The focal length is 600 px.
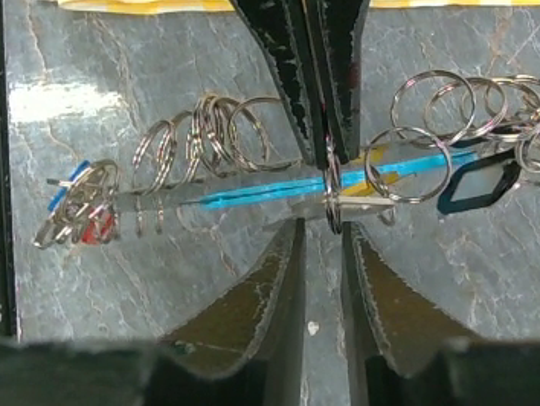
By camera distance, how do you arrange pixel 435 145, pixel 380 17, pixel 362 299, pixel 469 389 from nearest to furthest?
1. pixel 469 389
2. pixel 362 299
3. pixel 435 145
4. pixel 380 17

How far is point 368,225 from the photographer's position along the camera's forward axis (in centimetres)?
35.0

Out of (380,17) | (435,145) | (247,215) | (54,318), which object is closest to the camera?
(435,145)

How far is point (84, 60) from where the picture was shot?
330mm

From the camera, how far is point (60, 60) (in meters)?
0.327

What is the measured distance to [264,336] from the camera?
8.3 cm

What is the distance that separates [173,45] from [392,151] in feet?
0.724

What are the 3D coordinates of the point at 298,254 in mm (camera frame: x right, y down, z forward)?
(6, 11, 132)

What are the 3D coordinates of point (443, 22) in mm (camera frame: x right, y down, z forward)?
(113, -118, 374)

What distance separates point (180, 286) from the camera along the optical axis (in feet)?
1.078

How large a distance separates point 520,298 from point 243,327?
1.063ft

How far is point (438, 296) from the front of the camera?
35.6 cm

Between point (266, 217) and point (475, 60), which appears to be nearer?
point (266, 217)

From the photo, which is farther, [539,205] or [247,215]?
[539,205]

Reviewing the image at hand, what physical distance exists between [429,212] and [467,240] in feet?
0.099

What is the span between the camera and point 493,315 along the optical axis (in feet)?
1.185

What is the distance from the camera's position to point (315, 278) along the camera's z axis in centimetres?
34.2

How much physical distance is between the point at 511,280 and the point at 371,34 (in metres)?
0.178

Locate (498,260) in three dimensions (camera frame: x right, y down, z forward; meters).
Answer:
(0.143, 0.036, 0.365)

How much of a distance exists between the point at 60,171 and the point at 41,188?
12mm

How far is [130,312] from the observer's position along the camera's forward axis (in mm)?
323

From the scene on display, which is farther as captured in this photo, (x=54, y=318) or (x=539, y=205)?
(x=539, y=205)

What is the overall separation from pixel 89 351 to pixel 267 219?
0.996ft
